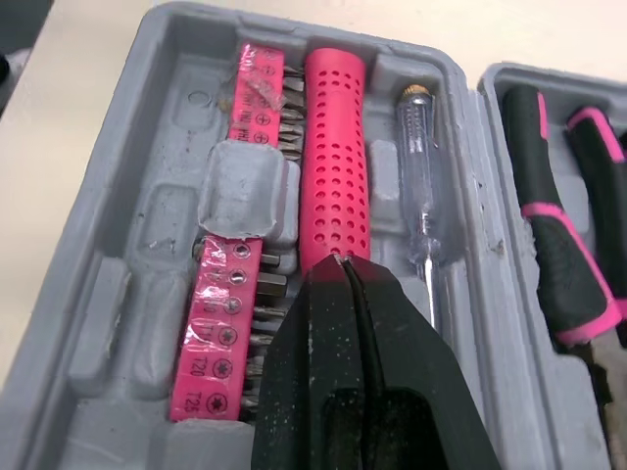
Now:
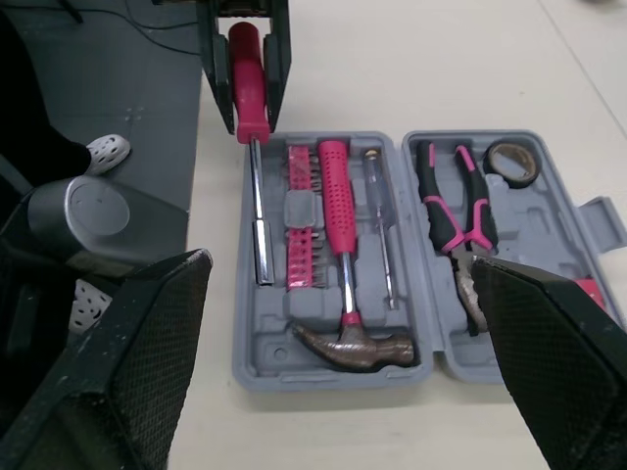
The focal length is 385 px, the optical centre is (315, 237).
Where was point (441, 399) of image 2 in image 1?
out of view
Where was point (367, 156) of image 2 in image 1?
[409, 96]
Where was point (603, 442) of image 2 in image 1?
on the gripper
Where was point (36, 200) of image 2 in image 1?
out of view
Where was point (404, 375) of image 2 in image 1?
out of view
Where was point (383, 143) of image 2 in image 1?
[445, 74]
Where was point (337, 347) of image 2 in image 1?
out of view
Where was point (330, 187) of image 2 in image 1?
[322, 148]
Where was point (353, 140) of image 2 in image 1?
[383, 57]
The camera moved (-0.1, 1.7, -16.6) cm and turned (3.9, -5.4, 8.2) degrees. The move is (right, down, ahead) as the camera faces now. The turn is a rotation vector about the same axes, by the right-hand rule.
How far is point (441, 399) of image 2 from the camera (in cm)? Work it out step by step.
Same point in image 1: out of view, so can't triangulate
Estimated depth: about 23.1 cm
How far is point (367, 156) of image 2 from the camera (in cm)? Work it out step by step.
Same point in image 1: (409, 96)
Lens distortion: small
With the camera's turn undone = (409, 96) rotated by (-3.9, 5.4, -8.2) degrees = (426, 107)
Parallax in x = 426 - 367 = 59 px
Pixels from centre = 426 - 315 = 111 px
Depth = (focal length * move right - pixels from centre * move ahead) / parallax = (385 * (-0.1) - 111 * (-16.6)) / 59 = (-38.5 - (-1842.6)) / 59 = 1804.1 / 59 = 30.6 cm
